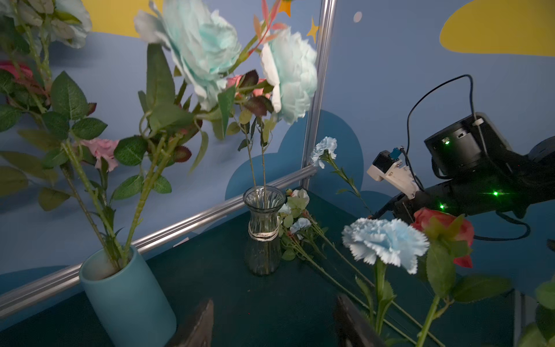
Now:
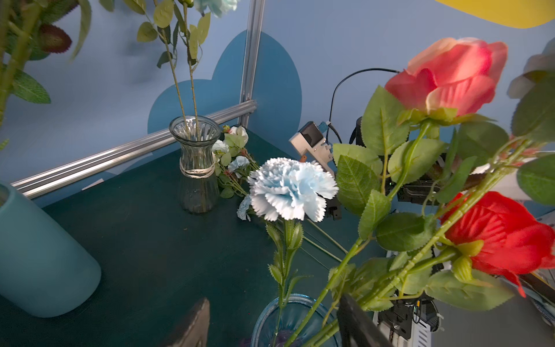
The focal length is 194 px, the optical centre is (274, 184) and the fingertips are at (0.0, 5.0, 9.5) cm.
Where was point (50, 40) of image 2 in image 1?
[179, 154]
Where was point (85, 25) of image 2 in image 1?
[204, 148]
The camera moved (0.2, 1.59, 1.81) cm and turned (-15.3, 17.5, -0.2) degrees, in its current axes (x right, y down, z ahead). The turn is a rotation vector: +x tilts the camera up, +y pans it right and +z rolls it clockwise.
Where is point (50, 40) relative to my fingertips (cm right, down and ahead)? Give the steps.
In image 1: (179, 154)
Lens distortion: small, but non-square pixels can throw off triangulation
Depth ≈ 13.6 cm
Right of the camera ≈ -15.6 cm
Down from the camera ≈ -9.6 cm
Offset = (right, down, depth) − fingertips = (-15.6, -9.6, 13.6) − (0.0, 5.0, 9.5) = (-15.6, -14.6, 4.1) cm
Between the fingers? no
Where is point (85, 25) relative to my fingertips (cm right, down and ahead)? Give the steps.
In image 1: (204, 148)
Lens distortion: small, but non-square pixels can throw off triangulation
Depth ≈ 11.3 cm
Right of the camera ≈ -11.0 cm
Down from the camera ≈ -8.7 cm
Offset = (right, down, depth) − fingertips = (-11.0, -8.7, 11.3) − (0.0, 5.0, 9.5) = (-11.0, -13.7, 1.8) cm
Between the fingers? no
